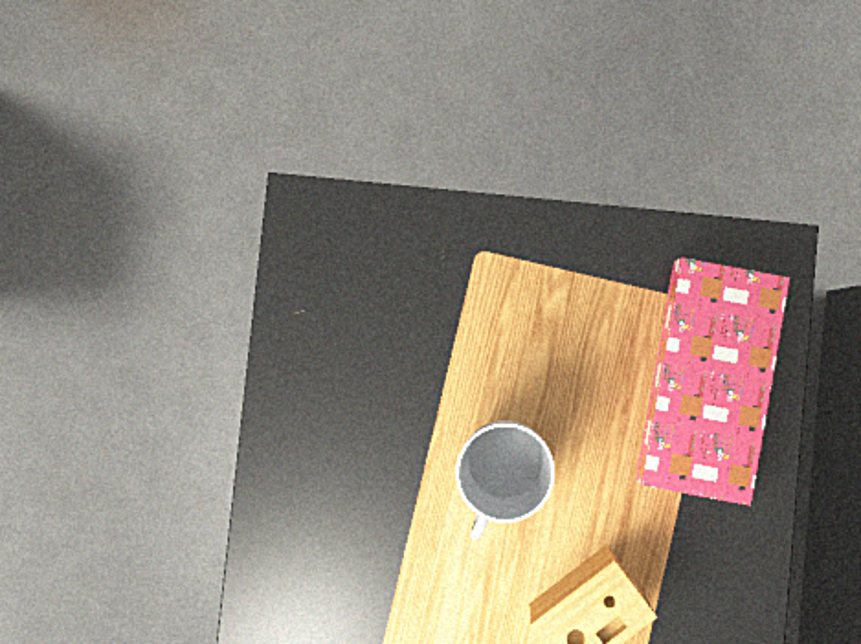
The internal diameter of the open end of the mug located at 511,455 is 8.7 centimeters.
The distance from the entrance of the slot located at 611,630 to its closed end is 1.5 centimeters.
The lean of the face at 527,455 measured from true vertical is 90 degrees.
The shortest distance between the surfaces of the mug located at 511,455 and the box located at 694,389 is 9.1 centimeters.
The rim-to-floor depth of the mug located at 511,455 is 9.7 centimeters.
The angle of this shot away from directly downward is 5 degrees.
